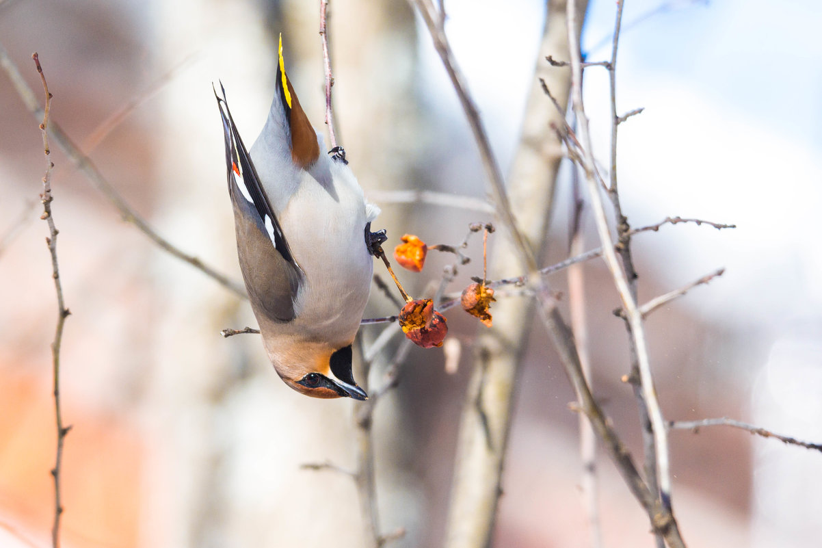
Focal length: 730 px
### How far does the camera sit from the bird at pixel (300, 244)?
35.6 centimeters

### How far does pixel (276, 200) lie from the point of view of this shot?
37.3 centimeters

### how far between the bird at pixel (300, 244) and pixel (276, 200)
3.3 centimeters

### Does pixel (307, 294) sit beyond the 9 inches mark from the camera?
yep

